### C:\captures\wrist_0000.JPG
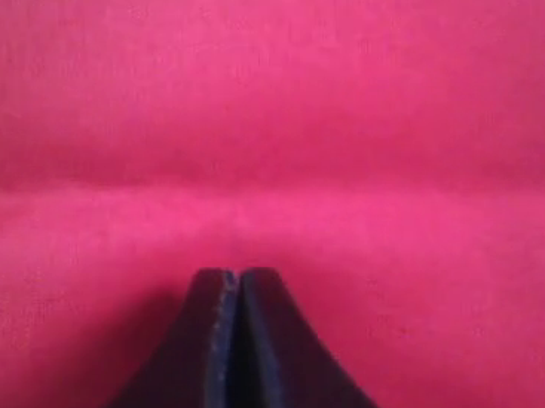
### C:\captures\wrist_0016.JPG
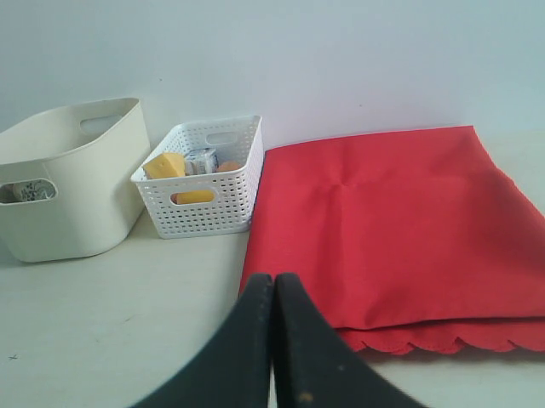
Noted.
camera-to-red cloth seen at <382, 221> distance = 48.3 centimeters
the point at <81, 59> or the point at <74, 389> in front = The point at <74, 389>
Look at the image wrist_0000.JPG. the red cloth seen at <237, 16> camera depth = 12.7 centimeters
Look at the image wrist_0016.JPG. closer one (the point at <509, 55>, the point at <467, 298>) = The point at <467, 298>
